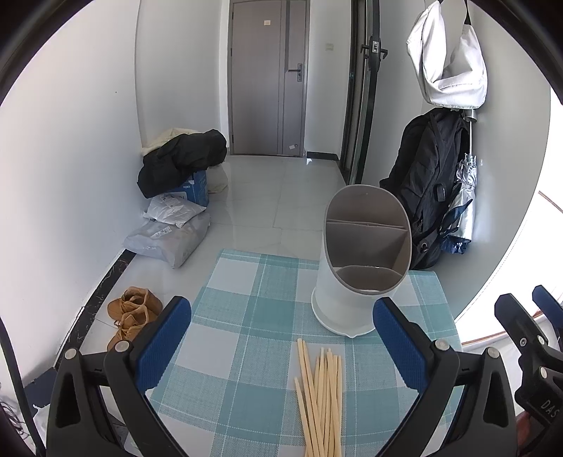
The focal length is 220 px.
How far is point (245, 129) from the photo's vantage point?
2215 millimetres

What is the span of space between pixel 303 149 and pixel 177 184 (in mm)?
1712

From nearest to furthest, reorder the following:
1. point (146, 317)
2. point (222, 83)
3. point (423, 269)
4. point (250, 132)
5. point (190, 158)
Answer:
point (423, 269) → point (146, 317) → point (190, 158) → point (222, 83) → point (250, 132)

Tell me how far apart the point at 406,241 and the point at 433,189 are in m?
0.264

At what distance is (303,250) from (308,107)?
1.737 m

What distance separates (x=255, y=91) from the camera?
6.327 feet

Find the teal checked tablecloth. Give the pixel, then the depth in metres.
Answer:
(246, 352), 0.256 metres

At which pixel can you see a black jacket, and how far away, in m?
[179, 158], 0.921 m

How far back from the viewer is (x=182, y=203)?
3.549ft

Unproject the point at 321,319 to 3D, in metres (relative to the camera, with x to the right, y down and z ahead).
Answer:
(0.056, 0.110, 0.282)

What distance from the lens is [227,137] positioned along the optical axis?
87.98 inches

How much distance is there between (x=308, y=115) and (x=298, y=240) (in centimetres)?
164.0

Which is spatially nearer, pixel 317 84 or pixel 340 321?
pixel 340 321

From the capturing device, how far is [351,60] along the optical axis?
1.401 meters

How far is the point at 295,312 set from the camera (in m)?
0.313

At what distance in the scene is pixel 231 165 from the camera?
2086 mm

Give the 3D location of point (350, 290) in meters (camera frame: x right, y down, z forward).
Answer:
(0.073, 0.054, 0.218)

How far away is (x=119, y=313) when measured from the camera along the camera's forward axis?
637 millimetres

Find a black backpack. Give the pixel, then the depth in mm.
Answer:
[428,183], 371 mm

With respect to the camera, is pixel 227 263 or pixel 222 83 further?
pixel 222 83

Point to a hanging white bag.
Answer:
[453, 89]

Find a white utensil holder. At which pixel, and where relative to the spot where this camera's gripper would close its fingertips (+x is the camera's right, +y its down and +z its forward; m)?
(355,274), offset (0.084, 0.004, 0.100)
